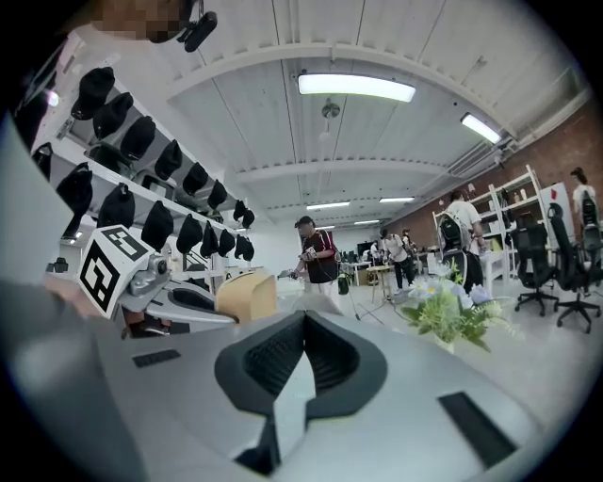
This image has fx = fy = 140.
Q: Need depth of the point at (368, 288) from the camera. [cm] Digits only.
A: 390
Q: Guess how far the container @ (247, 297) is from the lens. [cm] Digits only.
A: 18
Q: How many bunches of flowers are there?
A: There is one bunch of flowers.
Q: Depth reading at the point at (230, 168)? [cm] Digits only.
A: 229
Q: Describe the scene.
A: A fisheye view shows a large white room with rows of black caps on the left and a gripper in the foreground. A person in a dark top and cap stands near the middle, with other people, desks and shelves further back. Flowers with green leaves and black office chairs are on the right.
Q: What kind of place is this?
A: It is a large indoor workspace with a white ceiling, long lights, desks and shelves.
